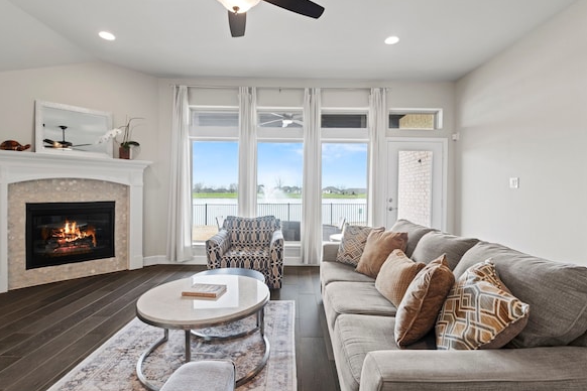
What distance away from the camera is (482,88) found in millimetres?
3969

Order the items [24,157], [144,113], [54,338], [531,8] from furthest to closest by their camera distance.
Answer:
[144,113], [24,157], [531,8], [54,338]

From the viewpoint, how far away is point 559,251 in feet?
9.27

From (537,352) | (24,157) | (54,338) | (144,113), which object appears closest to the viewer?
(537,352)

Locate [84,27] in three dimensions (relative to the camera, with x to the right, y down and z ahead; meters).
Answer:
(-2.32, -1.86, 3.22)

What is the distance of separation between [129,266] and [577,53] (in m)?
5.79

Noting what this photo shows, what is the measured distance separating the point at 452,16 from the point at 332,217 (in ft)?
9.88

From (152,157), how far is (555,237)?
5218 millimetres

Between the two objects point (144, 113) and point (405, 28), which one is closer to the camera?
point (405, 28)

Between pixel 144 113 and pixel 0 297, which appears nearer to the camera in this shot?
pixel 0 297

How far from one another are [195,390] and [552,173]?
12.0 ft

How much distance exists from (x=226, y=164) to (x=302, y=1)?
3.08m

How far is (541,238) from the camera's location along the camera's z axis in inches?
119

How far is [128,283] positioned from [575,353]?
4.11 meters

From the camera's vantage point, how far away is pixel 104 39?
3475 mm

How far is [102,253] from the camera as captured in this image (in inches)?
162

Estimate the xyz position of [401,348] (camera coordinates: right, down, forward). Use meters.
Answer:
(0.53, 0.74, 1.39)

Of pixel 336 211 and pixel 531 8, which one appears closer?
pixel 531 8

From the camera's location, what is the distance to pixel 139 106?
4.42 metres

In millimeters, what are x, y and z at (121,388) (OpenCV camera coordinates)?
(-1043, 1173, 1746)

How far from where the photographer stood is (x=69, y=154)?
372cm

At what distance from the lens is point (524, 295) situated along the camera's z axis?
4.08ft

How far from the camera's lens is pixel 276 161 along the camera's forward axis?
4.69 m
